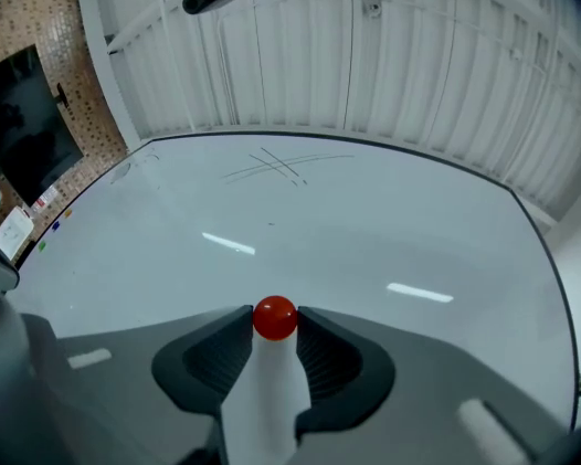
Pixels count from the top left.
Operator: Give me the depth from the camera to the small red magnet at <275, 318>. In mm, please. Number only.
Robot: 98
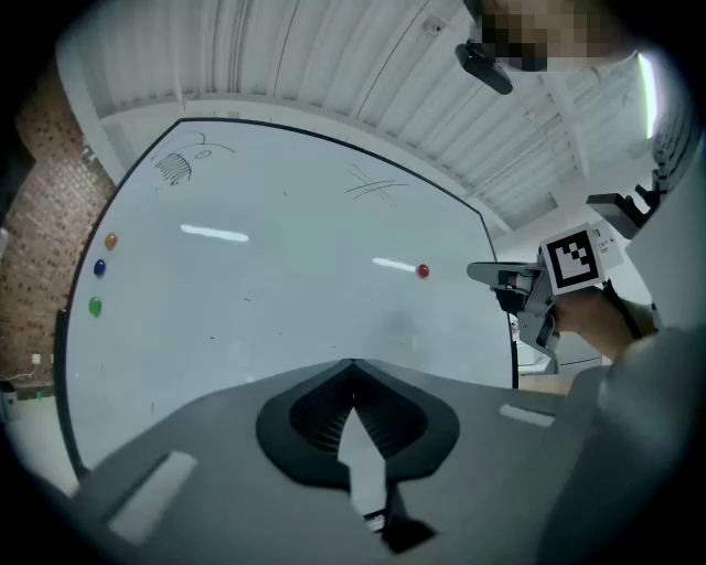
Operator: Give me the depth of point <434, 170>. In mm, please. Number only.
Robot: 1611
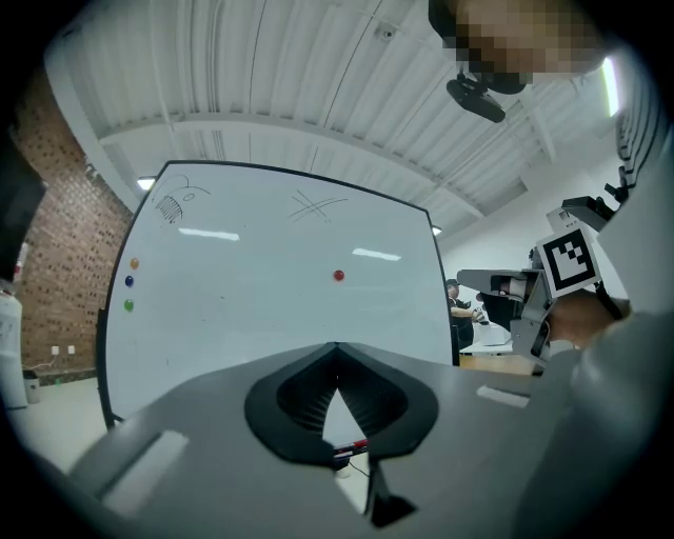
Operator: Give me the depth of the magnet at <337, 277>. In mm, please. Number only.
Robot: 469
